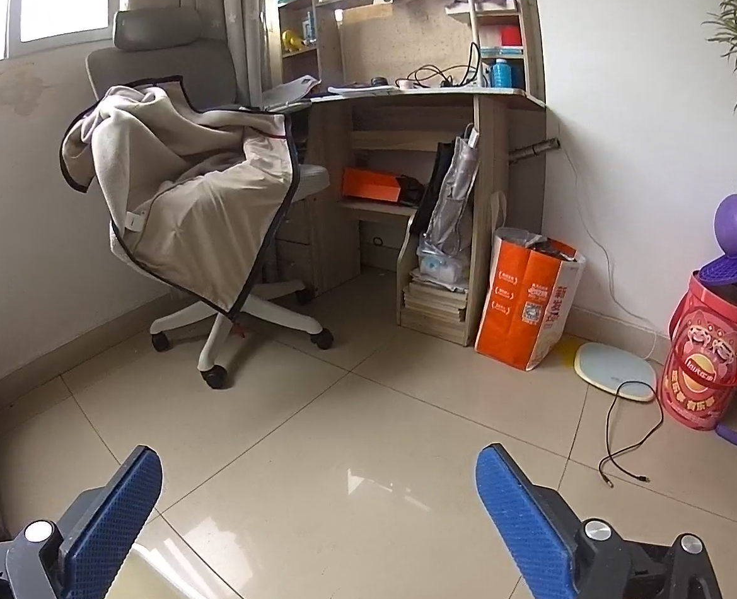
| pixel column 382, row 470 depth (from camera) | 70.5 cm |
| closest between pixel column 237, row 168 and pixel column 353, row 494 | pixel column 353, row 494 |
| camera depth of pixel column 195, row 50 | 100.7 cm |
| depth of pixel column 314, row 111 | 120.2 cm |
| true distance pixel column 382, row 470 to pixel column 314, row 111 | 110.6 cm |
